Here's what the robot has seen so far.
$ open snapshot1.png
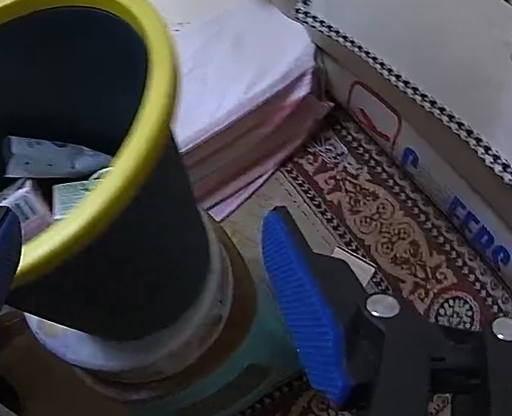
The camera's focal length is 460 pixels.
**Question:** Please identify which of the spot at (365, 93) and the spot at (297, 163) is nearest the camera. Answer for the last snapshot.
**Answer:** the spot at (365, 93)

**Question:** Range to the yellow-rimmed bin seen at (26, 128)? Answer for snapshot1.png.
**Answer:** 347 millimeters

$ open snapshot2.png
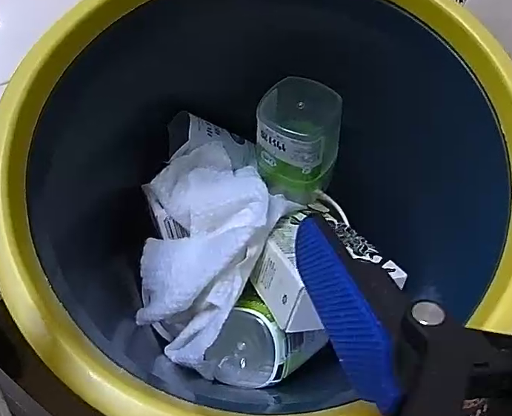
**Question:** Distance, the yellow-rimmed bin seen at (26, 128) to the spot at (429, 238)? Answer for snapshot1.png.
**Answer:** 750 millimeters

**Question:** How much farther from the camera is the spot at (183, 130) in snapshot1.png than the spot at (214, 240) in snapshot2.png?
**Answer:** 556 millimeters

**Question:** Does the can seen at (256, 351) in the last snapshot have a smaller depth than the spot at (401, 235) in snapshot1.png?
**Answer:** yes

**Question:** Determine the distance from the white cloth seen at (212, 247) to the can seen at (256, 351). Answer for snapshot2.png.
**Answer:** 65 millimeters

